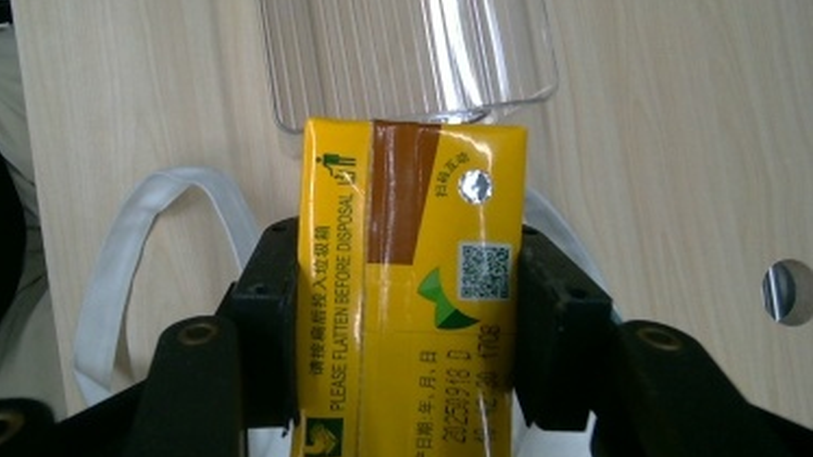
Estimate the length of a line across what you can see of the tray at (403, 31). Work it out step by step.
True span ~ 20.4 cm
Edge pixels: (265, 46), (549, 25)
Span in pixels = sqrt((549 - 265)**2 + (46 - 25)**2) = 285 px
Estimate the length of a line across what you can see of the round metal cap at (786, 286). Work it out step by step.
True span ~ 4.9 cm
Edge pixels: (786, 260), (786, 325)
Span in pixels = 325 - 260 = 65 px
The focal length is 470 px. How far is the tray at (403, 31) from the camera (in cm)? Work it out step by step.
Distance from the camera = focal length * true span / span in pixels = 470 * 20.4 / 285 = 33.6 cm
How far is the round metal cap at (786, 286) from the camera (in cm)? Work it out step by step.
Distance from the camera = focal length * true span / span in pixels = 470 * 4.9 / 65 = 35.4 cm
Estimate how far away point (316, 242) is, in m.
0.07
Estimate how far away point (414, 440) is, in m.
0.07
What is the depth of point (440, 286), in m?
0.07
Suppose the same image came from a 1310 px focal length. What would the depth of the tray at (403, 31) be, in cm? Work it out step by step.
Distance from the camera = focal length * true span / span in pixels = 1310 * 20.4 / 285 = 93.8 cm
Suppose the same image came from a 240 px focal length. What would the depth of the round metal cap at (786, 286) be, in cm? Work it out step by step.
Distance from the camera = focal length * true span / span in pixels = 240 * 4.9 / 65 = 18.1 cm
